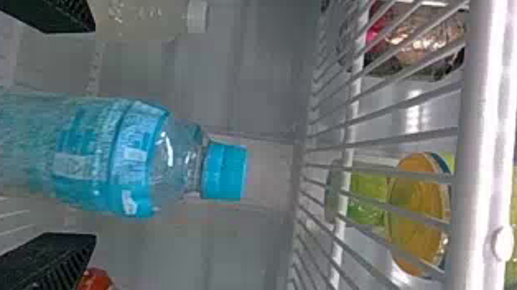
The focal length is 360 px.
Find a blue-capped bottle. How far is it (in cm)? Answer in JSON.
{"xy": [101, 152], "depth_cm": 17.0}
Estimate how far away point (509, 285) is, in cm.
14.5
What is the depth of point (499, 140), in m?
0.108
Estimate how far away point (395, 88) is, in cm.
46.3
